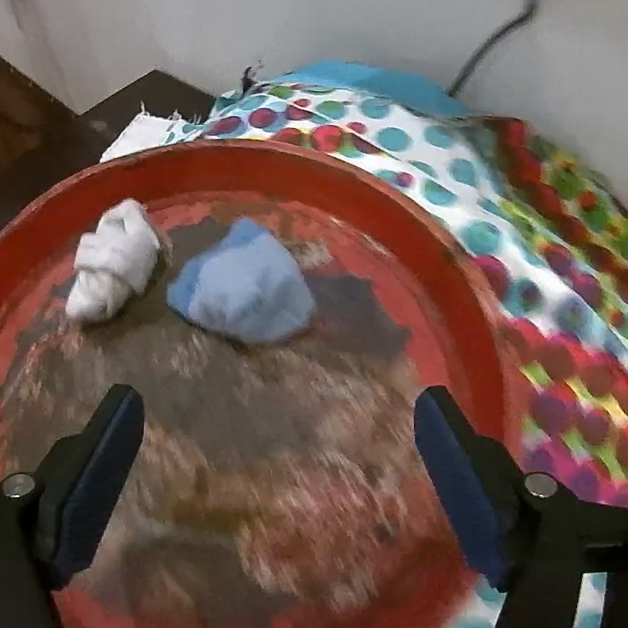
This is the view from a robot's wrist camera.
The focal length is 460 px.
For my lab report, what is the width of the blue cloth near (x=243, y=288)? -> 5.9 cm.
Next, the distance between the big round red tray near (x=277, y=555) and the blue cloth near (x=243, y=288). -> 13.2 cm.
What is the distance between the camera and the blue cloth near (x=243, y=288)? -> 22.1 cm.
